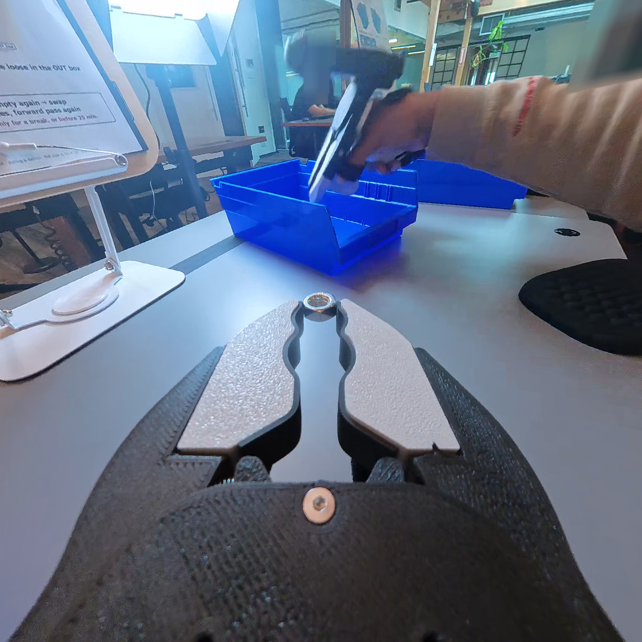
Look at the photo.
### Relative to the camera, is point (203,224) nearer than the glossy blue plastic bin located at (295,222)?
No.

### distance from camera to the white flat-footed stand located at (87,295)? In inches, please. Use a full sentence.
The white flat-footed stand located at (87,295) has a depth from the camera of 14.5 in.

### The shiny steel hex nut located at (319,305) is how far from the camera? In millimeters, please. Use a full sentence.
The shiny steel hex nut located at (319,305) is at a depth of 145 mm.

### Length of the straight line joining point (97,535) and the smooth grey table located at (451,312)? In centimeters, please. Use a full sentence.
Point (97,535) and the smooth grey table located at (451,312) sit about 33.0 cm from each other.

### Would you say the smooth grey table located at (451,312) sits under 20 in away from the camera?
Yes.

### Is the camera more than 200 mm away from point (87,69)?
Yes.

